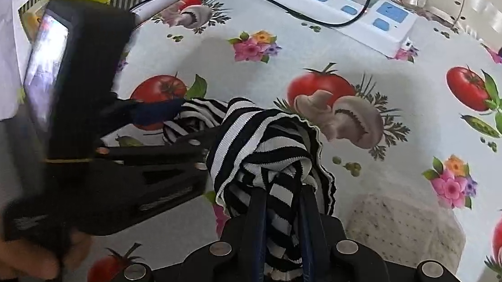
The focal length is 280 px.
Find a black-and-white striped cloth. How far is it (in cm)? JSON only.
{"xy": [267, 148], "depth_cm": 10.9}
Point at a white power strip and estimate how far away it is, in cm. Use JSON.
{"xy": [385, 25], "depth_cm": 28.3}
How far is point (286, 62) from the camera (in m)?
0.287
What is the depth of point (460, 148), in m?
0.231
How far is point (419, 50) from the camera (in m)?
0.302
